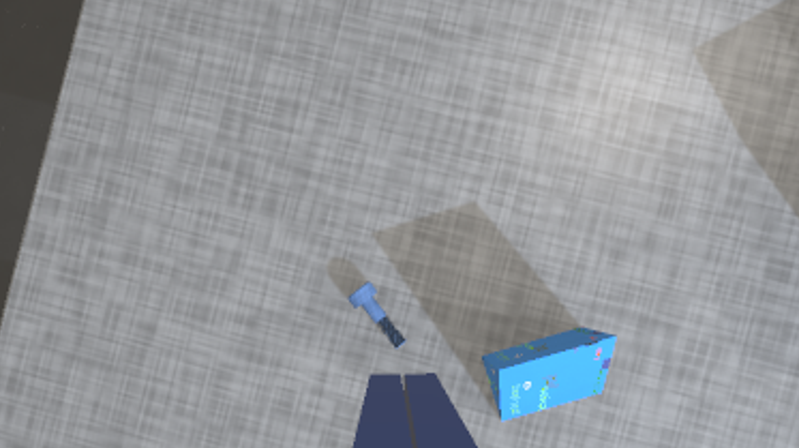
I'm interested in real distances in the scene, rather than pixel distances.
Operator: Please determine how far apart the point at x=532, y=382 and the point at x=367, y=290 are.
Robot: 71 mm
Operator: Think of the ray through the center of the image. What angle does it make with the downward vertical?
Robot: 4 degrees
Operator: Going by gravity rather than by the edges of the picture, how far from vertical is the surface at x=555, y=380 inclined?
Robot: 32 degrees
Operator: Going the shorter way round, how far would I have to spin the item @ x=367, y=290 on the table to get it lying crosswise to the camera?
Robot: 52 degrees
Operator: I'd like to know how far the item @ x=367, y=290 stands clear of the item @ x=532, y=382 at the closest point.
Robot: 31 mm
